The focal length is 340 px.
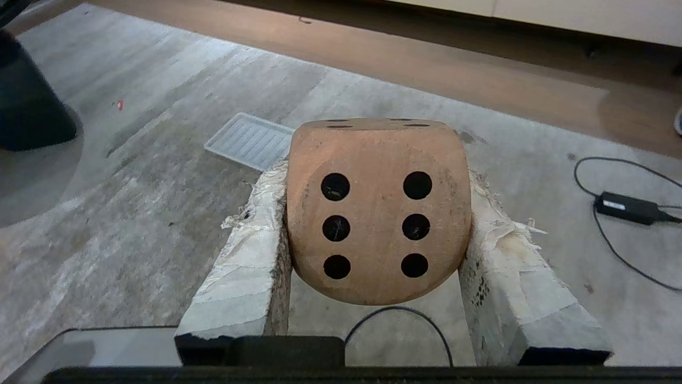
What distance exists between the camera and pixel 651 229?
783 mm

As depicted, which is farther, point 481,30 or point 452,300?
point 481,30

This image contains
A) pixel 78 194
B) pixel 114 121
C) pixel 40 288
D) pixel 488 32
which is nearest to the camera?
pixel 40 288

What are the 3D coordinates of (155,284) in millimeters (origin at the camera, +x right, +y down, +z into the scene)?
(-438, 212, 804)

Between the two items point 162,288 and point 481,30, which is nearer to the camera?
point 162,288

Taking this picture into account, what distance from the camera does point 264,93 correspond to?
123.3cm

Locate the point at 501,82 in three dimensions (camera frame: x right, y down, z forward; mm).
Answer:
(547, -380, 1157)

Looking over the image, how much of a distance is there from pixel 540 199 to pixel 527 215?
2.63 inches

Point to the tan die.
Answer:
[378, 213]

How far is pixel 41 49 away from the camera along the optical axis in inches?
64.15

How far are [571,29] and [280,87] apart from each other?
39.45 inches

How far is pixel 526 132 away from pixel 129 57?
1617mm

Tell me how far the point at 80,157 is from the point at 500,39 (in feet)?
5.111

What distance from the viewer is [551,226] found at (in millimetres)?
805

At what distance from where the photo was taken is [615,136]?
3.180 ft

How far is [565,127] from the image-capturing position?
39.53 inches

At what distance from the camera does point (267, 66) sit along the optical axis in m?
1.346

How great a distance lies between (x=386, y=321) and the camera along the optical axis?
2.309ft
